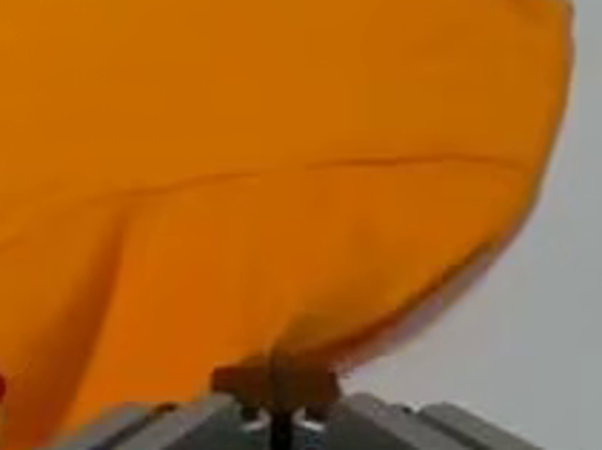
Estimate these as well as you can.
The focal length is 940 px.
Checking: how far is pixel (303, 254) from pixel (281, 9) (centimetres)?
Roughly 15.4 cm in a straight line.

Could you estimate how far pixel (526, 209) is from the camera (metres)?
0.287 m, roughly.

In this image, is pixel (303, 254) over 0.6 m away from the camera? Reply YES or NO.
NO.

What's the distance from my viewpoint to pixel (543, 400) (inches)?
Estimated at 9.2 in.

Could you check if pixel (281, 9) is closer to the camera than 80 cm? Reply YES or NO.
YES.

